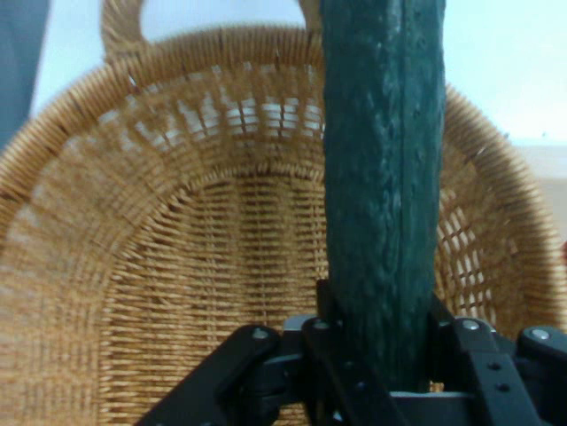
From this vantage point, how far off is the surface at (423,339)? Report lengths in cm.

approx. 14.6 centimeters

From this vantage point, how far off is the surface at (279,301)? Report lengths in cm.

approx. 28.0 centimeters

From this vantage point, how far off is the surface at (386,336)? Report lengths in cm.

approx. 14.1 centimeters

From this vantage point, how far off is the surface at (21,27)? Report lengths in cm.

approx. 42.2 centimeters

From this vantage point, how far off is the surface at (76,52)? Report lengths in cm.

approx. 35.1 centimeters

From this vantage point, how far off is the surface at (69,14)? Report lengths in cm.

approx. 35.9 centimeters

